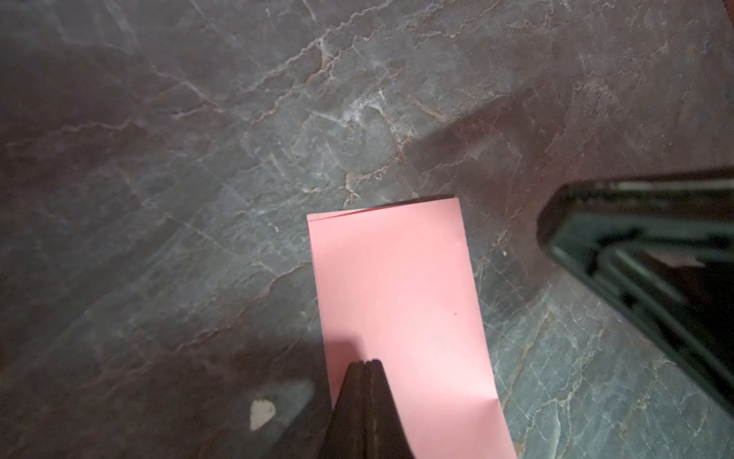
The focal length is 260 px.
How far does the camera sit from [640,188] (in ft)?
0.208

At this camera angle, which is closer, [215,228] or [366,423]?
[366,423]

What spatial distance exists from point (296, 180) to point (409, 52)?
0.086 meters

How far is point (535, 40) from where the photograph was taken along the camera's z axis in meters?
0.168

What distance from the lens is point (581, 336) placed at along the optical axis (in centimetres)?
14.7

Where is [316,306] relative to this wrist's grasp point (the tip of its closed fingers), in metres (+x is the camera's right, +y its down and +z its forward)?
(-0.018, -0.022, 0.002)

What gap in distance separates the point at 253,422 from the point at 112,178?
86 mm

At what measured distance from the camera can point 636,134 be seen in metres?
0.198

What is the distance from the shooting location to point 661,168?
0.672 feet

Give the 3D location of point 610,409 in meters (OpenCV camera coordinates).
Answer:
(0.142, 0.098, 0.148)

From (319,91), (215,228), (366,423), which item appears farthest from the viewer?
(319,91)

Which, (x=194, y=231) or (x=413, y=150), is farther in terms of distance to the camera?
(x=413, y=150)

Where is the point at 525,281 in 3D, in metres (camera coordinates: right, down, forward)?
(0.086, 0.027, 0.137)

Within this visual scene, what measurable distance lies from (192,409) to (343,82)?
0.126m

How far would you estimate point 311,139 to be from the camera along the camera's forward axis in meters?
0.105

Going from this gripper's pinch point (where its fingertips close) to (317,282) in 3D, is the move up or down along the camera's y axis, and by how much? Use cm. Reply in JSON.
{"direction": "up", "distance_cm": 3.0}

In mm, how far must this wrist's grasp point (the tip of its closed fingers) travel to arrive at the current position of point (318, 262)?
42

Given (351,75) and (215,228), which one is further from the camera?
(351,75)

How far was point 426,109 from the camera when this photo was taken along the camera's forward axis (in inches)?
5.06

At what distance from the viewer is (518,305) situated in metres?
0.133

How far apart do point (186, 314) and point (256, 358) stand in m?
0.026

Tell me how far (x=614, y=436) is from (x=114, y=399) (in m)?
0.236

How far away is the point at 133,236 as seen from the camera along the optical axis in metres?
0.081

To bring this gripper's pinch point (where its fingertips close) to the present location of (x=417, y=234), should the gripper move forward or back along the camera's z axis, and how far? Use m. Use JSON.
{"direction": "forward", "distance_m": 0.021}

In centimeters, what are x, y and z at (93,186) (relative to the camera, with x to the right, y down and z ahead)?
(-8.3, -1.2, 7.9)

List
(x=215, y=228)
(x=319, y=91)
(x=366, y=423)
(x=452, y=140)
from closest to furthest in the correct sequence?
(x=366, y=423) → (x=215, y=228) → (x=319, y=91) → (x=452, y=140)

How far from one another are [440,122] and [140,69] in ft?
0.403
